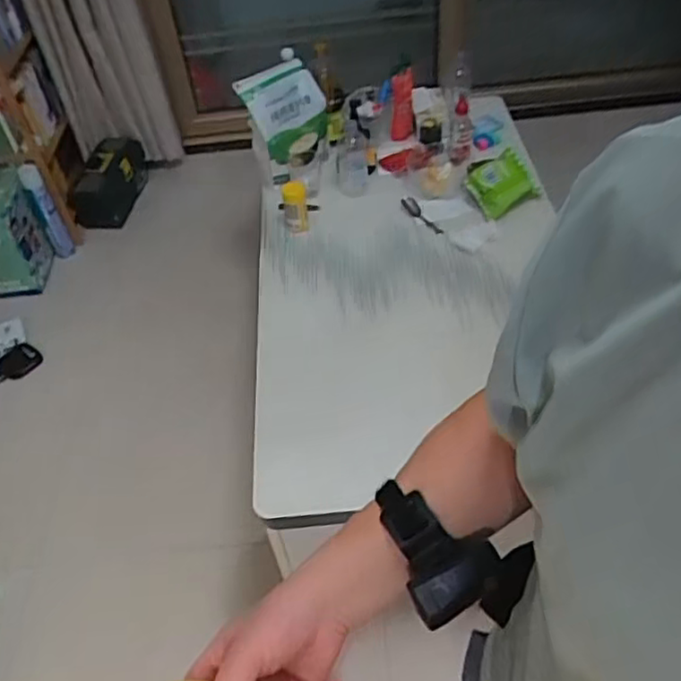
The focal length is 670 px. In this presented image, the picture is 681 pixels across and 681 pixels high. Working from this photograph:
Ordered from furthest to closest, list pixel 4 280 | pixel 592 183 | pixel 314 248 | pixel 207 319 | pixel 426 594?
pixel 207 319 → pixel 4 280 → pixel 314 248 → pixel 426 594 → pixel 592 183

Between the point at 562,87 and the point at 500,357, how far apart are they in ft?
5.308

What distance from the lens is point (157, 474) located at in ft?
6.404

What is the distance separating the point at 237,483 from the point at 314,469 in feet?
2.705

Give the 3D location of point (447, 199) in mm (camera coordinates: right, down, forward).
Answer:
(223, -294, 1394)

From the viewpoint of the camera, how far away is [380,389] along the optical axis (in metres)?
1.334

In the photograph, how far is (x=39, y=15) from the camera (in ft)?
5.838

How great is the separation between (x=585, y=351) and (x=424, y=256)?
1078 millimetres

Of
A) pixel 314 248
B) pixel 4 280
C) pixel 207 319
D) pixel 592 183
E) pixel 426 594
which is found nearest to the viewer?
pixel 592 183

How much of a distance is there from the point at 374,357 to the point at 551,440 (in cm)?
101.7

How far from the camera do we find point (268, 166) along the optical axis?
133.4 centimetres

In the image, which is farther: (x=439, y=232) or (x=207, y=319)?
(x=207, y=319)

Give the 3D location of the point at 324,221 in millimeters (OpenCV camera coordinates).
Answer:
(-32, -241, 1361)

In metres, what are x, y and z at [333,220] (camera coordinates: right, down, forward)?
(-0.014, -0.244, 1.365)

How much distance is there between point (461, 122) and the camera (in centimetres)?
144.5

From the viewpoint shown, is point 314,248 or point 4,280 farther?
point 4,280

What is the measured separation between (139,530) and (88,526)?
0.149m

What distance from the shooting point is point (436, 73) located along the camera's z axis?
5.115ft

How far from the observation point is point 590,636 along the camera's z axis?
317 millimetres

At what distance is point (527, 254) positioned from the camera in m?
1.352

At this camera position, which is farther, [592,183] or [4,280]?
[4,280]

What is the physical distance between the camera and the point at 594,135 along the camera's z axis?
1.879 m

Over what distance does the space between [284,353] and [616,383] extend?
3.393 ft
